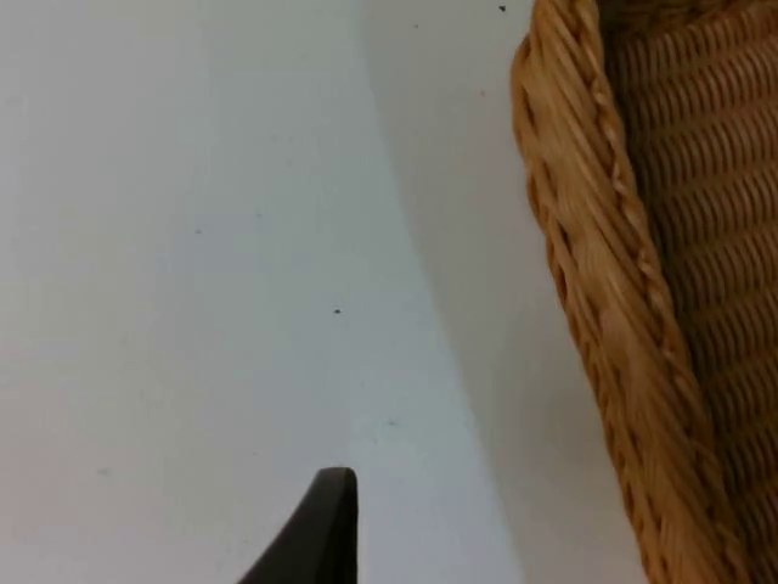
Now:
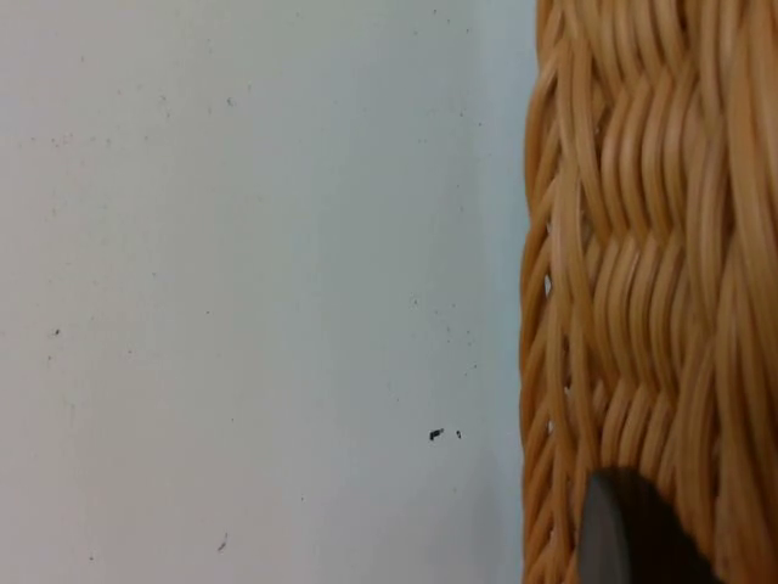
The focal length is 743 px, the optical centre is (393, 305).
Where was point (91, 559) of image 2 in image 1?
out of view
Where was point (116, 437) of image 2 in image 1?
out of view
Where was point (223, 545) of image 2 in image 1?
out of view
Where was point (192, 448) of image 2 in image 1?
out of view
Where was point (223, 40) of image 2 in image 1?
[395, 359]
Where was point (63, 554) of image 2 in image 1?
out of view
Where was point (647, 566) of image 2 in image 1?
on the gripper
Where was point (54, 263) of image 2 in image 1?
out of view
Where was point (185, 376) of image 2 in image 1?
out of view
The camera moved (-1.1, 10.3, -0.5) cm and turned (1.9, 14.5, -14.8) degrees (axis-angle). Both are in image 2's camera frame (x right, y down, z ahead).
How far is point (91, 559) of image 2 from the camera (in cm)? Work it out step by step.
In image 1: out of view, so can't triangulate
Depth: about 22.1 cm
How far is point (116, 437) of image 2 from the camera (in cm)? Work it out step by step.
In image 1: out of view, so can't triangulate
Depth: about 22.4 cm
